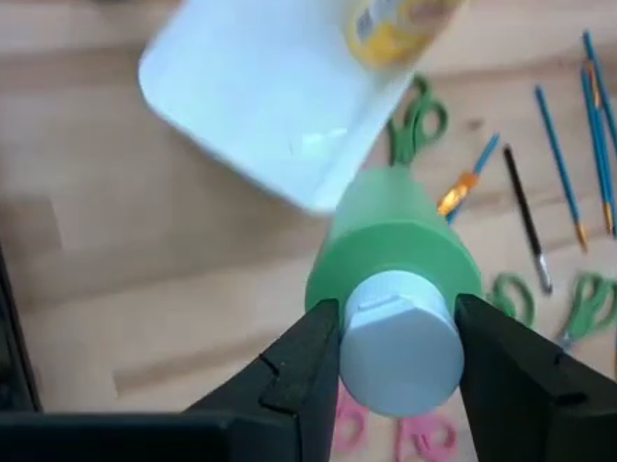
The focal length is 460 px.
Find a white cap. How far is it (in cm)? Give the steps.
Position in the image: (400, 343)
Endpoints: (401, 270), (401, 416)
Apparent size = 416 - 270 = 146 px
Real size ≈ 3.2 cm
Distance = focal length * real size / apparent size = 460 * 3.2 / 146 = 10.1 cm
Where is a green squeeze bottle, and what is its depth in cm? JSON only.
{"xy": [395, 266], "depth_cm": 11.6}
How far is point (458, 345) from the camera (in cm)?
9.1
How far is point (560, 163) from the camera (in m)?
0.431
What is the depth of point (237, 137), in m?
0.331
